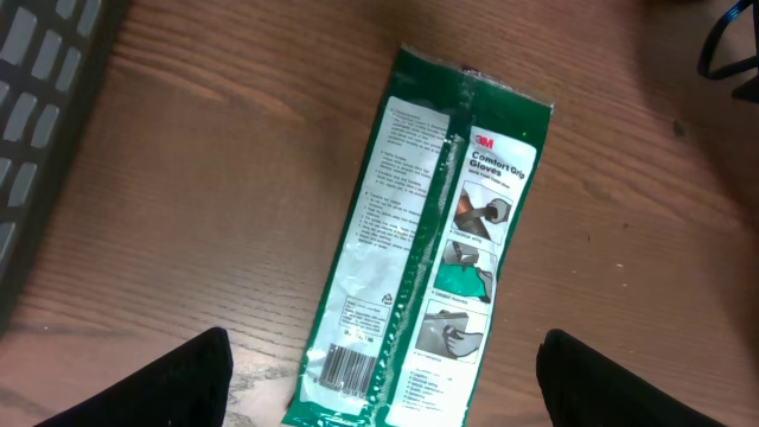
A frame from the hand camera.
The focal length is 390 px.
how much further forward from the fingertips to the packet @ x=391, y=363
It's 5.4 in.
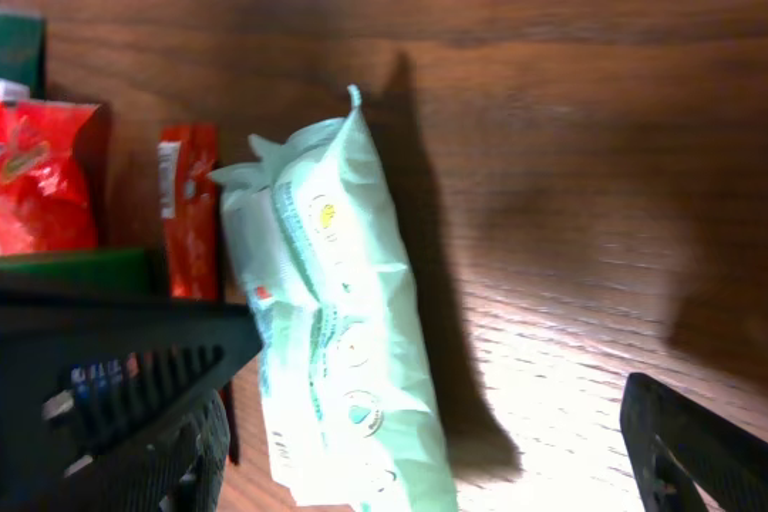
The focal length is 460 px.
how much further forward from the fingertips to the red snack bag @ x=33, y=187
It's 5.7 in.
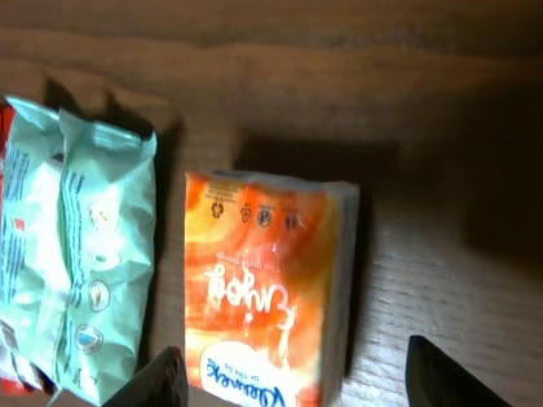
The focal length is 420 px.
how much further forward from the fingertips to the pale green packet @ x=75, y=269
It's 3.0 in.
